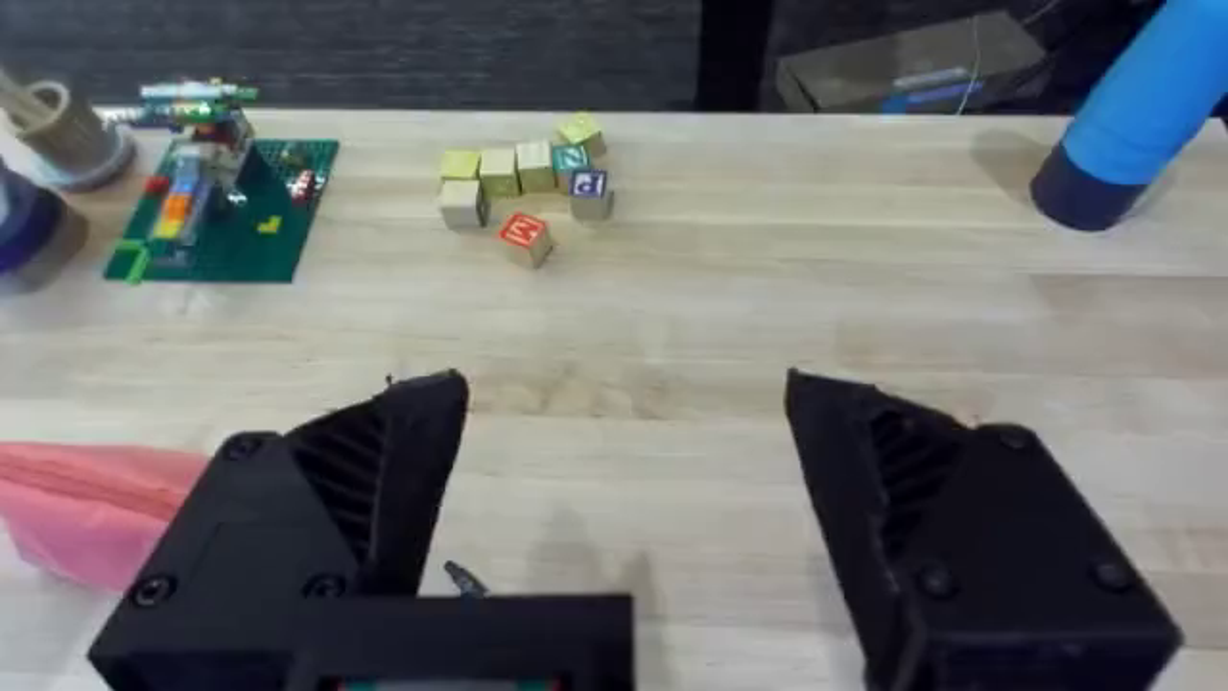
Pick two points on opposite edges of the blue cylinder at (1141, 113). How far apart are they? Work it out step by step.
True size ≈ 7.4 cm
Edge pixels: (1099, 78), (1182, 146)
Size in the image = √((1182 − 1099)² + (146 − 78)²) = 107 px
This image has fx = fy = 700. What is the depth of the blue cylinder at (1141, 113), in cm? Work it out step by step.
Distance = focal length × true size / size in the image = 700 × 7.4 / 107 = 48.4 cm
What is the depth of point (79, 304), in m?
0.575
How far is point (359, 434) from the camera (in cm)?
14.7
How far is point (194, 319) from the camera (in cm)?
56.4
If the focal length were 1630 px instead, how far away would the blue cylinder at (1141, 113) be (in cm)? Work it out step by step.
Distance = focal length × true size / size in the image = 1630 × 7.4 / 107 = 112.7 cm
